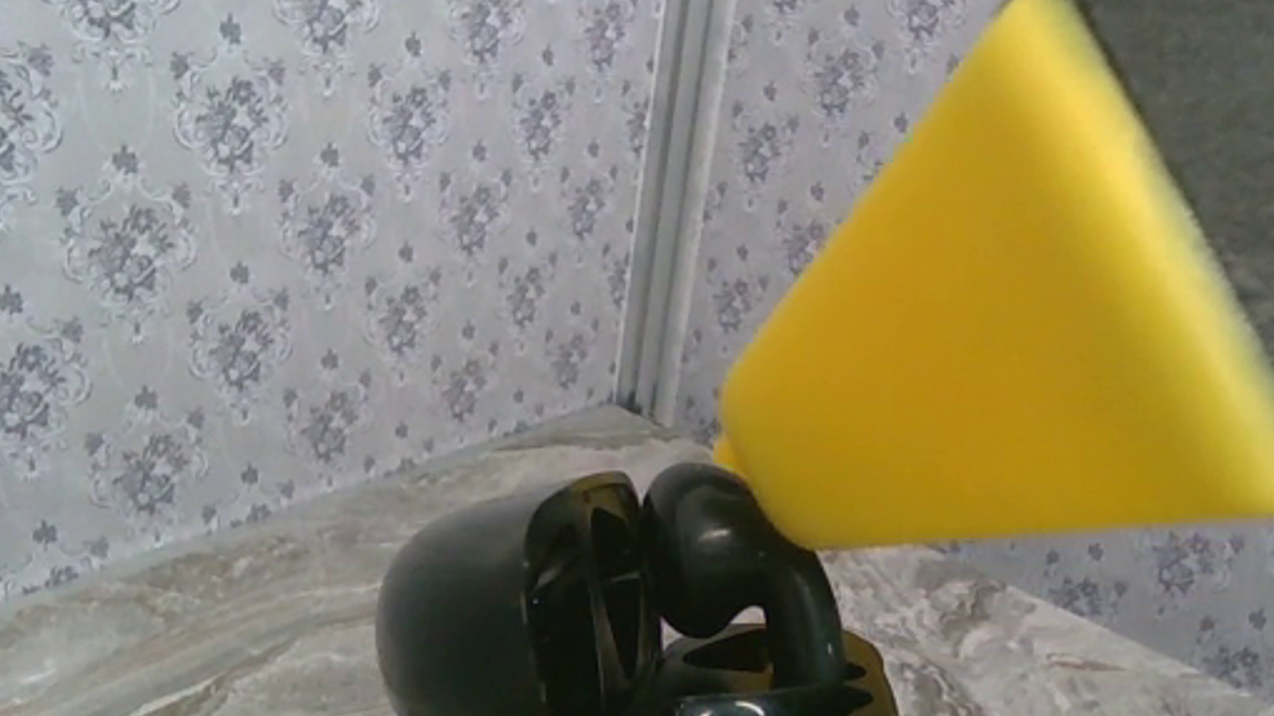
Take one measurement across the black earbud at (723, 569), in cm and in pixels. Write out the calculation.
True span ≈ 2.3 cm
Endpoints: (648, 494), (836, 682)
Apparent span = √((836 - 648)² + (682 - 494)²) = 266 px
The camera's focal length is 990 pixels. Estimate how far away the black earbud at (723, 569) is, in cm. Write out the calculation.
Depth = focal length · true span / apparent span = 990 · 2.3 / 266 = 8.6 cm
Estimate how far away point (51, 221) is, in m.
0.473
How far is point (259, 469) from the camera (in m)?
0.618
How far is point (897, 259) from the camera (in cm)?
6.6
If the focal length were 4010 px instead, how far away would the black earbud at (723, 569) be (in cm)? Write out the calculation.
Depth = focal length · true span / apparent span = 4010 · 2.3 / 266 = 34.7 cm
